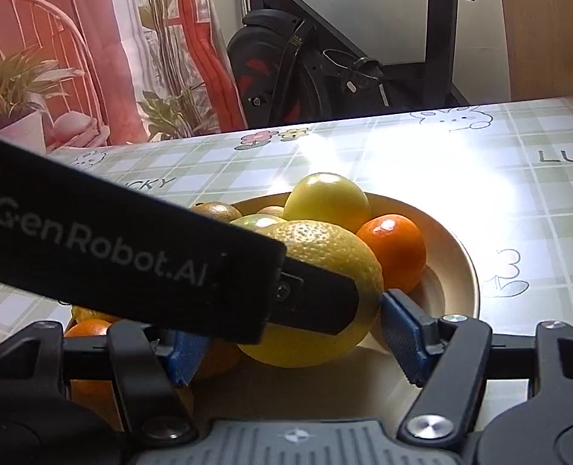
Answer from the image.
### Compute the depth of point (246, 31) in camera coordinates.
about 1.19 m

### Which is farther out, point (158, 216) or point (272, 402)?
point (272, 402)

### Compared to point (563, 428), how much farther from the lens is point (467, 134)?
about 0.29 m

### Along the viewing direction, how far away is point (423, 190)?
about 0.28 m

